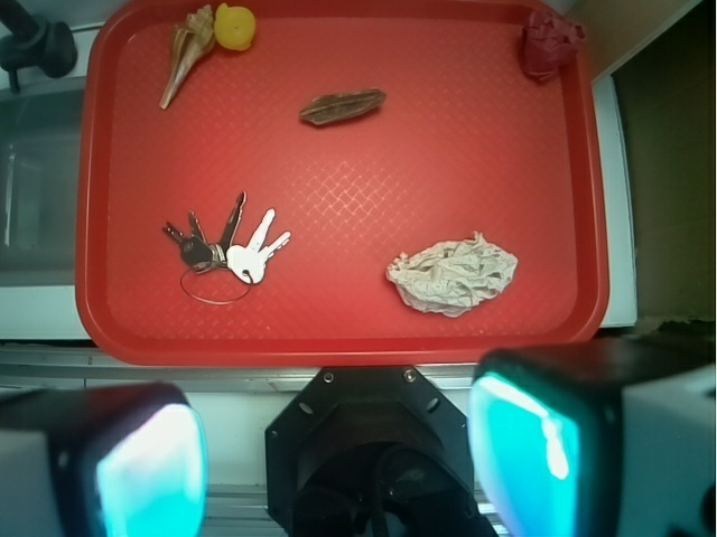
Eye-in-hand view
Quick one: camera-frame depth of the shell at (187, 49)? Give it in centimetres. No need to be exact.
28 cm
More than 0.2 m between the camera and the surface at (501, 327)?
yes
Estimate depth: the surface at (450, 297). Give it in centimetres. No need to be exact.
27 cm
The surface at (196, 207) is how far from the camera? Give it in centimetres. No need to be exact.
29 cm
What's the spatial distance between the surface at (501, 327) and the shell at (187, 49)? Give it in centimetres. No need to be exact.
33 cm
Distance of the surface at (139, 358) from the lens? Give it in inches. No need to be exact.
11 in
